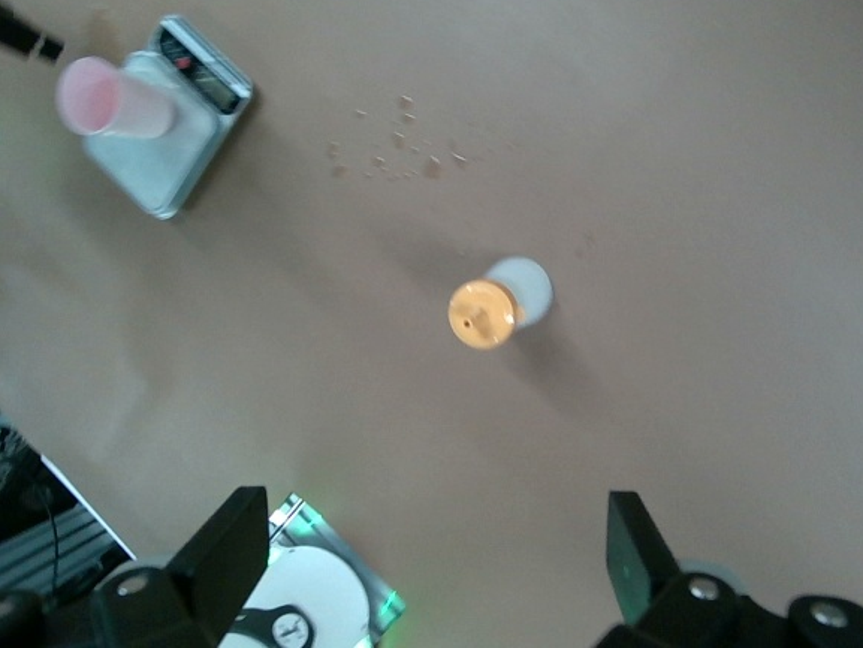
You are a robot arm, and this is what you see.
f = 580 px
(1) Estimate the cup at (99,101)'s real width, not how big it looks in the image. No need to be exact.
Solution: 0.07 metres
